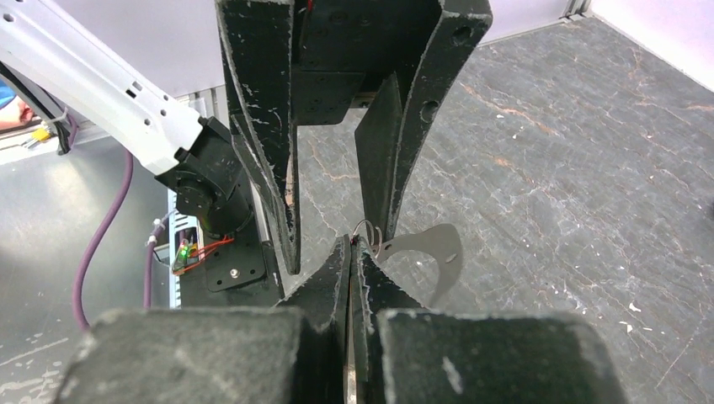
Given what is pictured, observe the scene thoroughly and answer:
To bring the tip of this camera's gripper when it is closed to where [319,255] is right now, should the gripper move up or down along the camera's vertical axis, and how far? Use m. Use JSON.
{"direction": "down", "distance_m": 0.047}

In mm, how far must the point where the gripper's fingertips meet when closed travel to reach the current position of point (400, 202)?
35

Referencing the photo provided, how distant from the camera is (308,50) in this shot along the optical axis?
141mm

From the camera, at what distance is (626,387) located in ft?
1.109

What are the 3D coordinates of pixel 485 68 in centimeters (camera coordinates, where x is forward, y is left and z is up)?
(63.6, -22.8, 23.6)

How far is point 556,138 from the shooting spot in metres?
0.528

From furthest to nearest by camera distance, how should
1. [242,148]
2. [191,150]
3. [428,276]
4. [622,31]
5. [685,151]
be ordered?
[622,31] → [685,151] → [428,276] → [191,150] → [242,148]

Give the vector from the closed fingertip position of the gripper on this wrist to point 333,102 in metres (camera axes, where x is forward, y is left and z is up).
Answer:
(0.030, 0.009, 0.067)

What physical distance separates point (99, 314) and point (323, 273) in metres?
0.447

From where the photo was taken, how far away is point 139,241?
1.576ft

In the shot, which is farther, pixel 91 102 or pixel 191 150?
pixel 191 150

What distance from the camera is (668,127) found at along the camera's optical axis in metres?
0.523

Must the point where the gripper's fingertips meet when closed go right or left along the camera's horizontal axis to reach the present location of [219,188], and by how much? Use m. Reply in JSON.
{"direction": "left", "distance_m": 0.137}

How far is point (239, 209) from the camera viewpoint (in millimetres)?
447

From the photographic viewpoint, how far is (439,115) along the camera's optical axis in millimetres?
575

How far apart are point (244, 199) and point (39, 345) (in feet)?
0.900

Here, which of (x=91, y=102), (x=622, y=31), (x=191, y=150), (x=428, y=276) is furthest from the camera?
(x=622, y=31)

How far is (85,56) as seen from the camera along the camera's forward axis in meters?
0.299

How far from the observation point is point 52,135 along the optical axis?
62.1cm

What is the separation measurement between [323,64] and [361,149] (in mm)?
57

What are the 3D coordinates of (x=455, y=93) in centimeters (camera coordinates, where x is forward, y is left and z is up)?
(60.4, -16.7, 18.3)

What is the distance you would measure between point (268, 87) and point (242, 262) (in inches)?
13.85

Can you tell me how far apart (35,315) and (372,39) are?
1.700 ft

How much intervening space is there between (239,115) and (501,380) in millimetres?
158

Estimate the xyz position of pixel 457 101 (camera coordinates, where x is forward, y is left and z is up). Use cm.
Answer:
(59.3, -16.7, 16.6)

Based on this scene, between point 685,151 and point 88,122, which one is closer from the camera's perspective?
point 685,151

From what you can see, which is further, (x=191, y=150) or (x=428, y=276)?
(x=428, y=276)
